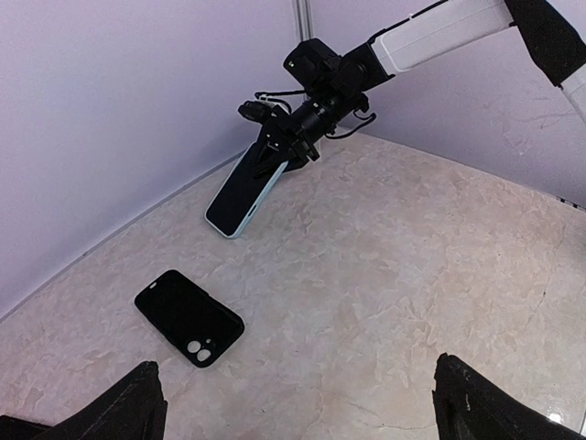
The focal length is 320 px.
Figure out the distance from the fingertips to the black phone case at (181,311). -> About 31.7 centimeters.
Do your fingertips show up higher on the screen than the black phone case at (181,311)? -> No.
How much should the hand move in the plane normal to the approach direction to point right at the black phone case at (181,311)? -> 13.8 centimeters to the left, 17.6 centimeters down.
